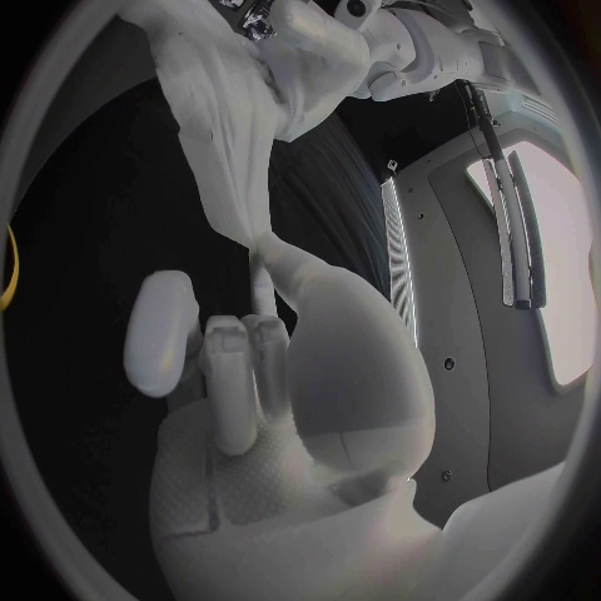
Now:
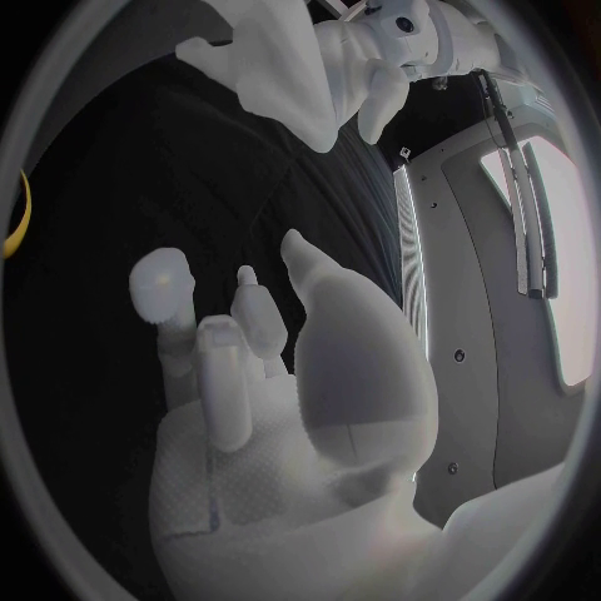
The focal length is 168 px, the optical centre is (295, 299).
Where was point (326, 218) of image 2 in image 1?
[311, 234]
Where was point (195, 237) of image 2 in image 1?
[180, 256]
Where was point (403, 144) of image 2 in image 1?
[391, 157]
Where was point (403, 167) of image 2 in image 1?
[391, 179]
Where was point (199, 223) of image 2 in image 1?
[184, 242]
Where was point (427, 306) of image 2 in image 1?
[416, 319]
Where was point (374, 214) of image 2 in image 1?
[362, 228]
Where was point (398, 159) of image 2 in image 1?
[386, 172]
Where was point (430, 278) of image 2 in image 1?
[418, 290]
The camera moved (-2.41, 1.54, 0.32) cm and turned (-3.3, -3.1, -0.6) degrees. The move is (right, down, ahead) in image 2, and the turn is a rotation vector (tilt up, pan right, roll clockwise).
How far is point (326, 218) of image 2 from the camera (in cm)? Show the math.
In image 1: (311, 234)
Lens distortion: too large to triangulate
Estimated depth ≈ 80.7 cm
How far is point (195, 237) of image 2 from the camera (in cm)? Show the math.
In image 1: (180, 256)
Lens distortion: too large to triangulate
Estimated depth ≈ 42.4 cm
